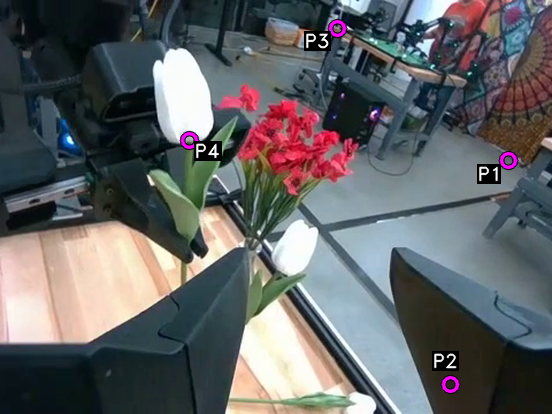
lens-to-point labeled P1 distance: 4.45 metres
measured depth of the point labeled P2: 0.07 metres
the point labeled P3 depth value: 3.73 metres
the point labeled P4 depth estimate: 0.20 metres
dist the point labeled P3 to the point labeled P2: 4.15 metres
